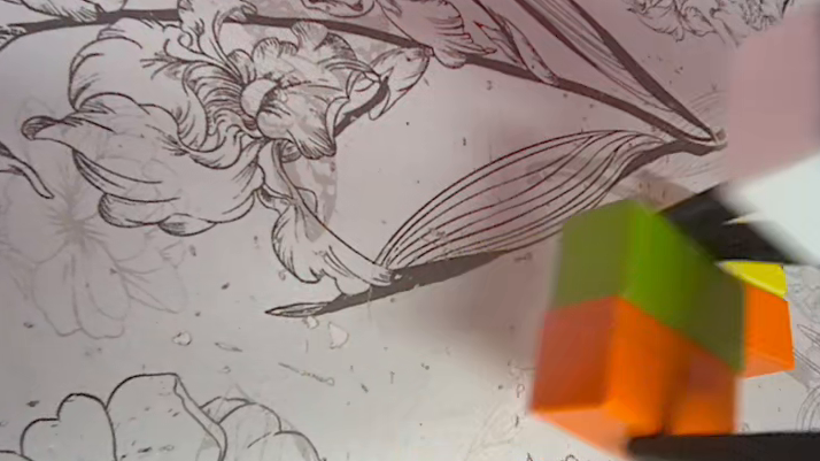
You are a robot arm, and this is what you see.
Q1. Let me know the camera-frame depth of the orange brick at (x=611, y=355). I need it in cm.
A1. about 20.5 cm

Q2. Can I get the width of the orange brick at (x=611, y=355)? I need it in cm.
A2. about 3.9 cm

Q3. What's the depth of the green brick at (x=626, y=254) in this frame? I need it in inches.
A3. about 8.6 in

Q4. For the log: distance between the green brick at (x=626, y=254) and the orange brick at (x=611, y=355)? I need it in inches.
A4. about 1.1 in

